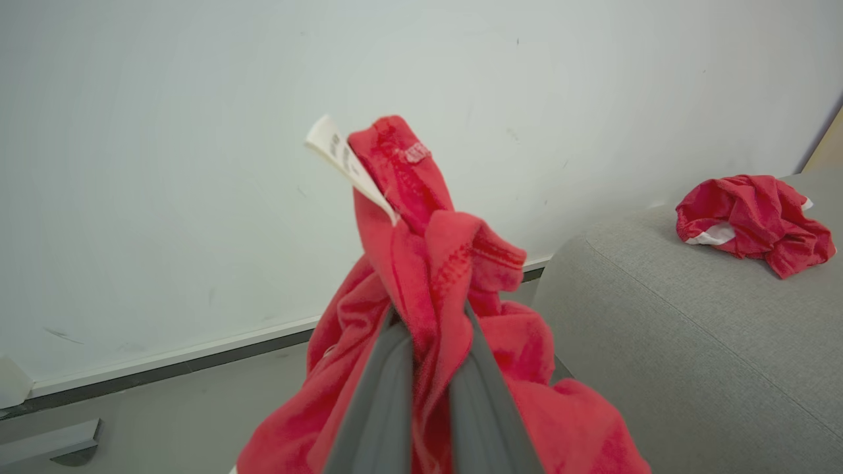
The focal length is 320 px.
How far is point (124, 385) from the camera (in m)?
0.646
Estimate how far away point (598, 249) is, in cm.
53.4
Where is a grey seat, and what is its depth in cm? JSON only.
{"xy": [701, 340], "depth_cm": 39.3}
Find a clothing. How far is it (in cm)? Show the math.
Pixel: (741, 216)
Opposite edges: (745, 257), (775, 178)
Apparent size = sqrt((775 - 745)^2 + (257 - 178)^2) = 85 px
Actual size: about 11.0 cm
Distance from the camera = focal length * actual size / apparent size = 320 * 11.0 / 85 = 41.4 cm
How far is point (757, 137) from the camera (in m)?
0.986
